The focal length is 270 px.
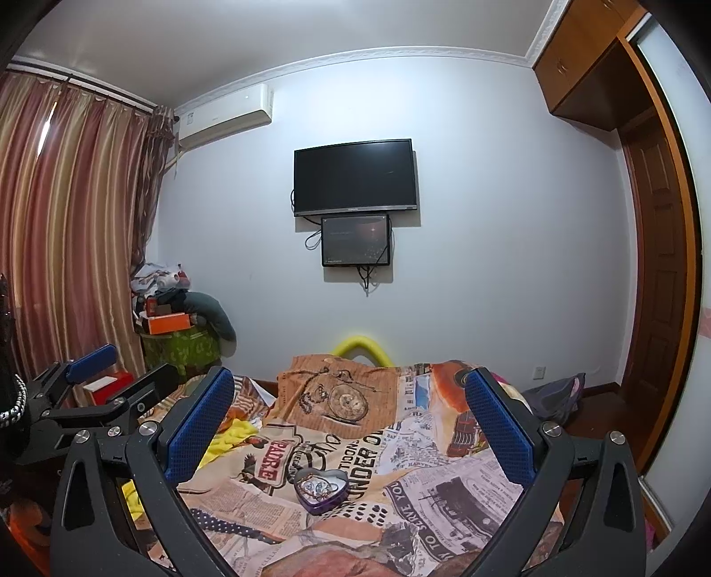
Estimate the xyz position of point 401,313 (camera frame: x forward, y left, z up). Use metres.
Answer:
(1.616, -0.325, -0.120)

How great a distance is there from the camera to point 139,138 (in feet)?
4.94

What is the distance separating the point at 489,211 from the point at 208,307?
187.4cm

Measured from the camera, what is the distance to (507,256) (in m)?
1.44

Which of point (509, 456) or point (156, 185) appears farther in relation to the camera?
point (156, 185)

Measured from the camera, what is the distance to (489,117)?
133.9 cm

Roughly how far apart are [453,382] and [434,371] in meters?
0.11

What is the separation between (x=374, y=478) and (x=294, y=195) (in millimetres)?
1542

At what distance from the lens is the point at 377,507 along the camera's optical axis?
13.16 inches

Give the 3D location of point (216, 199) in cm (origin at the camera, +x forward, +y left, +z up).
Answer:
(180.7, 98.2, 70.7)

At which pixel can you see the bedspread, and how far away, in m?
[436,502], 0.339 m

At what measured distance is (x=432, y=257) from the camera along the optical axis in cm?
153.9

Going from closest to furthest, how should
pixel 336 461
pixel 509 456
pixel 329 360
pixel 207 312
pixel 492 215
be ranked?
pixel 509 456 → pixel 336 461 → pixel 329 360 → pixel 492 215 → pixel 207 312

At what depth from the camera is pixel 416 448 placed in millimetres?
528

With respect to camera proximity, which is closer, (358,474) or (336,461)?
(358,474)

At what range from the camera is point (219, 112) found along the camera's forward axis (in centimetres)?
157.4

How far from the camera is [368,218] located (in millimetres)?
1516

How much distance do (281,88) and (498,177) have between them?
1.66 m
